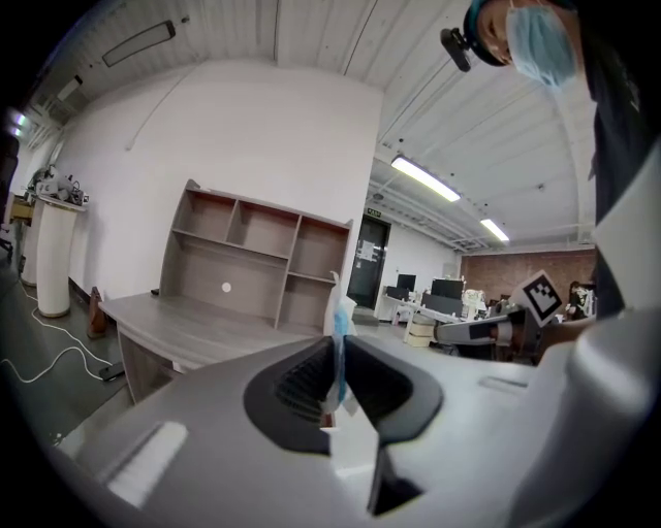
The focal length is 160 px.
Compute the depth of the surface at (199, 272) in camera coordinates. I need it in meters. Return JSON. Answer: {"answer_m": 0.67}
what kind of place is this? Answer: An indoor office or lab space
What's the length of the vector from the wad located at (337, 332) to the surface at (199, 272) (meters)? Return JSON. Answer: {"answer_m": 0.90}
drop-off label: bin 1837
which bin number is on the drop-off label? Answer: The drop-off label says bin 1837.
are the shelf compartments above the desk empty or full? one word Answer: Empty
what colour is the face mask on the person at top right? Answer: The face mask is light blue.
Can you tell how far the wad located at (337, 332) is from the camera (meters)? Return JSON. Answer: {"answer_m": 0.11}
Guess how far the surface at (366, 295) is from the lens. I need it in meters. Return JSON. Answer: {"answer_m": 3.78}
